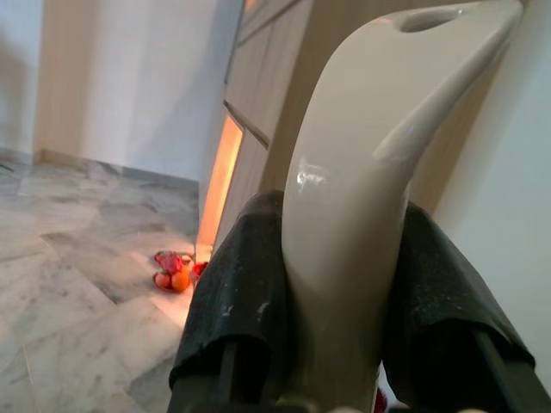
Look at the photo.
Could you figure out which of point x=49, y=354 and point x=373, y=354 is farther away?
point x=49, y=354
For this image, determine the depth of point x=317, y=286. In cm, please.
around 6.1 cm
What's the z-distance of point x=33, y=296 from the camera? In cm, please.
around 121.8 cm
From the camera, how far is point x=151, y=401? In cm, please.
around 96.8 cm
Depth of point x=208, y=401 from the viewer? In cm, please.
around 8.0 cm
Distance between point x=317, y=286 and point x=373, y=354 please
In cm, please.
around 2.0 cm
